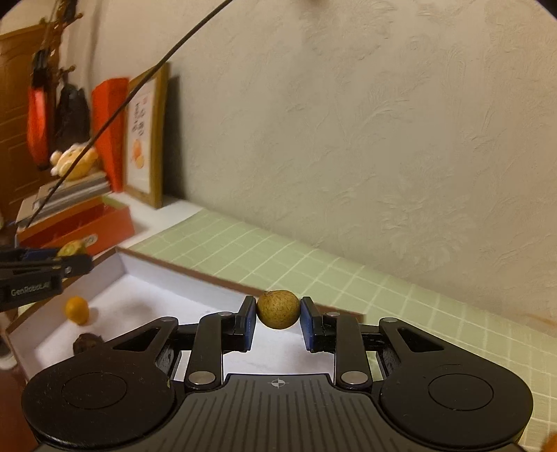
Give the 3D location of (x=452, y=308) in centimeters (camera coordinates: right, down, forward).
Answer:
(21.6, 8.5, 26.7)

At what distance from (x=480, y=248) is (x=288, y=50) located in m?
0.381

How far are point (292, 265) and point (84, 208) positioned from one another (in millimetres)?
489

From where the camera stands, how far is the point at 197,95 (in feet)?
1.526

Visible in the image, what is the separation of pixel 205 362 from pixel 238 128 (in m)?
0.438

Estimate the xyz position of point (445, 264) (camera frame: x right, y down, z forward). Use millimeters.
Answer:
(221, 31, 296)

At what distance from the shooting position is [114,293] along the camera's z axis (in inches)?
11.54

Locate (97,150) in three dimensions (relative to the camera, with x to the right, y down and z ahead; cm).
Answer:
(-63.6, -31.6, 70.6)

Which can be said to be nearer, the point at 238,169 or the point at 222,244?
the point at 222,244

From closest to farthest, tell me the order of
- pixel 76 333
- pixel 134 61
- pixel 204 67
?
pixel 76 333, pixel 204 67, pixel 134 61

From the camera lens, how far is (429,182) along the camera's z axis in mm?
276

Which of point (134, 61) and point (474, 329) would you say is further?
point (134, 61)

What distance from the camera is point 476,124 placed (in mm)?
209

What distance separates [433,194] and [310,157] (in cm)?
18.3

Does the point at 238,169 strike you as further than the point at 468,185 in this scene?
Yes

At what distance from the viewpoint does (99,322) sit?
24.6 centimetres

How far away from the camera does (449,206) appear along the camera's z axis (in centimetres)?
26.9

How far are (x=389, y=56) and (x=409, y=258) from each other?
0.269 m

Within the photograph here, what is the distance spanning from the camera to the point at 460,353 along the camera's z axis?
2.32 inches

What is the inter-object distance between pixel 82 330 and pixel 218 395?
29.3 centimetres

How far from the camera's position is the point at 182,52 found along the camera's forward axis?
17.28 inches

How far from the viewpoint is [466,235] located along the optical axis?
0.266m

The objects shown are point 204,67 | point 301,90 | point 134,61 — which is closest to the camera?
point 301,90
